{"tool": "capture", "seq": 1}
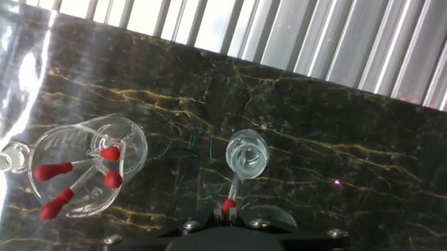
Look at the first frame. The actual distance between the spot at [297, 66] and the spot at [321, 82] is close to 34 mm.
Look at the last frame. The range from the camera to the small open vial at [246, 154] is 352 mm.
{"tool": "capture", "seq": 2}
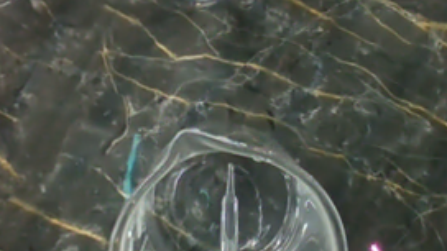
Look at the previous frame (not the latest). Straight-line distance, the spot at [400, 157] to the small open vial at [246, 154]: 193 mm.
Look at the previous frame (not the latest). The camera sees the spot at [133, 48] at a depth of 403 mm.
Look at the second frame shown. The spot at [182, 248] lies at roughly 375 mm from the camera.
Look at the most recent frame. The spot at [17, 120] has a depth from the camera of 368 mm.
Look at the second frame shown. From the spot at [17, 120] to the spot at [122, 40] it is 65 mm.
